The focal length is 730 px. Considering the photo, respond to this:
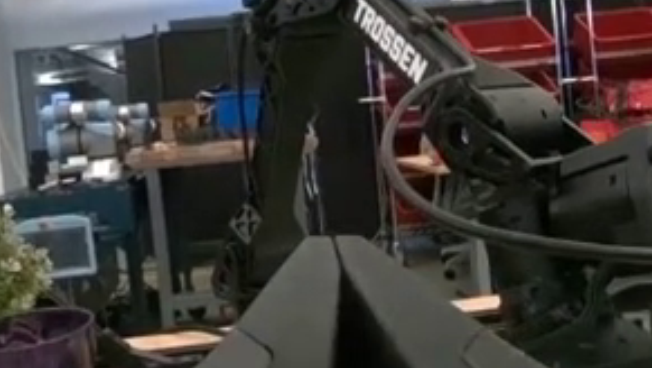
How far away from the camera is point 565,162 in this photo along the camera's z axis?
1.413 ft

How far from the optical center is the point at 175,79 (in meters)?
3.389

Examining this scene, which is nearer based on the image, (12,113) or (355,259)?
(355,259)

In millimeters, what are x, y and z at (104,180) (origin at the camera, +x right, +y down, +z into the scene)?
(-869, -13, 2776)

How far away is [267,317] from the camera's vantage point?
0.256 feet

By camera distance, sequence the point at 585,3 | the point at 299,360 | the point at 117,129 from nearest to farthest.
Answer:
1. the point at 299,360
2. the point at 117,129
3. the point at 585,3

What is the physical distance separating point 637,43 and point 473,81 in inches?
148.50

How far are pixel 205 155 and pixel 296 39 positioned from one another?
2.059 metres

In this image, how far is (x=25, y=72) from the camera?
15.177ft

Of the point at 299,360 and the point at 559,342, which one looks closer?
the point at 299,360

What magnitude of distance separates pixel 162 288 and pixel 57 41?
2.470 m

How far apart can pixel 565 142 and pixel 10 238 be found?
470mm

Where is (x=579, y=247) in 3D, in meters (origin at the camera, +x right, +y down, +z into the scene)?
(0.133, 0.033, 0.403)

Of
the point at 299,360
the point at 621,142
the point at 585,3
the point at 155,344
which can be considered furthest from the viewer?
the point at 585,3

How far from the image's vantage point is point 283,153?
2.250 ft

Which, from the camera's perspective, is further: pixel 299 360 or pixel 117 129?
pixel 117 129

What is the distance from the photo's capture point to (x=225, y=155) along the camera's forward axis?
2.635m

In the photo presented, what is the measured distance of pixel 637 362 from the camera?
1.297ft

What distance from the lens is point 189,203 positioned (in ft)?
9.647

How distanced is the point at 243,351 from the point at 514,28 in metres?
4.012

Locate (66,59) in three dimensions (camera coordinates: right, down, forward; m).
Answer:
(-1.733, -0.826, 4.665)

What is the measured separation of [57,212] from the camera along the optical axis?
2.743m
